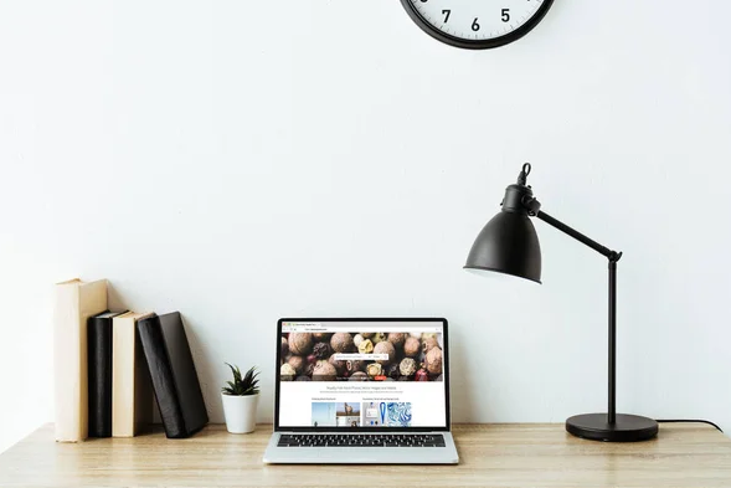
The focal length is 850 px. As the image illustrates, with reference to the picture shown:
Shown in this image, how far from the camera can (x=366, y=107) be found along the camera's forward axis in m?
1.72

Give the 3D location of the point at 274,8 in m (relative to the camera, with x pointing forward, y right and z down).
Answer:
(1.71, -0.18, -0.48)

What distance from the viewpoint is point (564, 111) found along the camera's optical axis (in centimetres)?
172

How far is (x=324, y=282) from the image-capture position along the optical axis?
1.73 metres

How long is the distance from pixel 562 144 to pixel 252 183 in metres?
0.63

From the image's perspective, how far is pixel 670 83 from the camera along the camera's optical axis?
1.71m

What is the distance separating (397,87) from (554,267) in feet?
1.58

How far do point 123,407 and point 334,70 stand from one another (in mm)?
777

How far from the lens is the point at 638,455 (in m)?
1.48

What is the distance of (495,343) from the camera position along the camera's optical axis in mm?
1736

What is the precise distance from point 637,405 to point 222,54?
1102 mm

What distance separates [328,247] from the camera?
1.73 metres

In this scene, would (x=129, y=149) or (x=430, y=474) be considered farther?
(x=129, y=149)

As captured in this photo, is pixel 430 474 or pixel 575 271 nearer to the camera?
pixel 430 474

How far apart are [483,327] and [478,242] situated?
0.25 m

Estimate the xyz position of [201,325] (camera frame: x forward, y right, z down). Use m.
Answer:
(1.74, -0.34, 0.17)

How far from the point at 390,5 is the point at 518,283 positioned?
0.62 m

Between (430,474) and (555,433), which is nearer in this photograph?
(430,474)

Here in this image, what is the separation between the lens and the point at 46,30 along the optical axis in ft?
5.65

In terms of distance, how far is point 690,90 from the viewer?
1714 mm

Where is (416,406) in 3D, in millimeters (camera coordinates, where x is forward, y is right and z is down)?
(1618, 97, 309)
